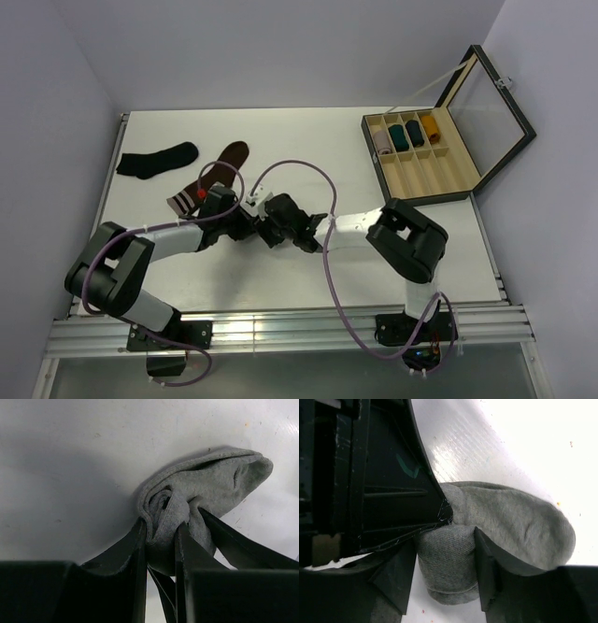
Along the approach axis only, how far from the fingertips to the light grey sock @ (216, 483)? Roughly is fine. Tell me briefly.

Approximately 0.04m.

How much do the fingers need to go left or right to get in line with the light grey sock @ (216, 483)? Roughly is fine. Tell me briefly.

Looks like 0.04m right.

